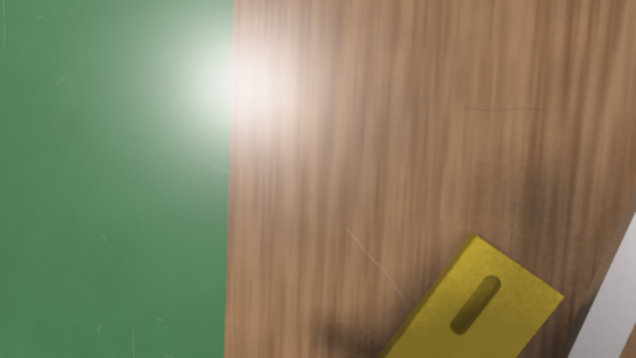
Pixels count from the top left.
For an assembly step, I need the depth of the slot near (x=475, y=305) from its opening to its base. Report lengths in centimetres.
0.5 cm
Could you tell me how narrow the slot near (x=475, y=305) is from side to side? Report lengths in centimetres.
0.8 cm
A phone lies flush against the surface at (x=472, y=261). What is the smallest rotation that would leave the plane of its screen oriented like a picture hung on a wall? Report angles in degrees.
90°
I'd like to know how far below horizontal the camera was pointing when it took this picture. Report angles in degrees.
82°
